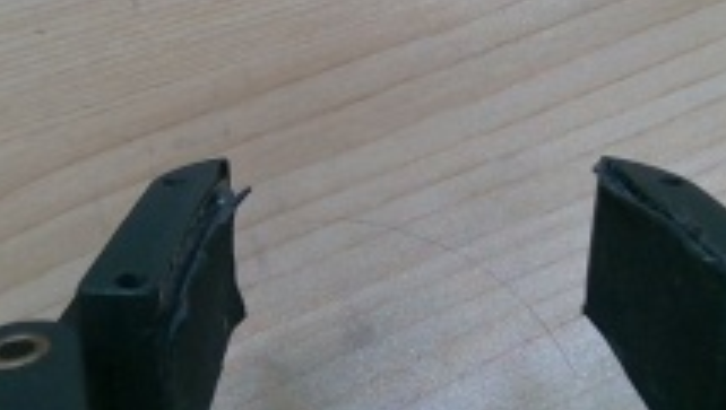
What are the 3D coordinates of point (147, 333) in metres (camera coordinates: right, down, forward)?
(-0.021, 0.012, 0.070)

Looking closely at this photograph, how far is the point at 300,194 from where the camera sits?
151mm

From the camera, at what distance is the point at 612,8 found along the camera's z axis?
0.575 feet

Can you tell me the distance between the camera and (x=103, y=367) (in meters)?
0.071

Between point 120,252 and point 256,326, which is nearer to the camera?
point 120,252

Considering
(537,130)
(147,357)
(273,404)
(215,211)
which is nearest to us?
(147,357)

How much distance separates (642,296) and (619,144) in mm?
73

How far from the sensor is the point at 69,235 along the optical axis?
0.148 m

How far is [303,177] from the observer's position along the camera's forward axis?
0.153m

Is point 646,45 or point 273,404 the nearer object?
point 273,404

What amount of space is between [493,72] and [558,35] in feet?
0.063

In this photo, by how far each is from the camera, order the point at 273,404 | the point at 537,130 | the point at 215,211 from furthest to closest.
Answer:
the point at 537,130
the point at 273,404
the point at 215,211

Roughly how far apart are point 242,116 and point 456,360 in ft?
0.230

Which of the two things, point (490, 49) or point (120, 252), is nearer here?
point (120, 252)

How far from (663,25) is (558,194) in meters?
0.055

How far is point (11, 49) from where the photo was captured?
0.571 feet

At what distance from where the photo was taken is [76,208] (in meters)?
0.151

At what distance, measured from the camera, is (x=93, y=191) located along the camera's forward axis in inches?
6.03

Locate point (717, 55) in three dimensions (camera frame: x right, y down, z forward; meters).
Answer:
(0.080, -0.034, 0.167)

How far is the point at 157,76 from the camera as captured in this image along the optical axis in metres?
0.168

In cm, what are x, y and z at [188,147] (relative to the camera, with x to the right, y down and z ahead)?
(-3.8, -1.3, 15.8)
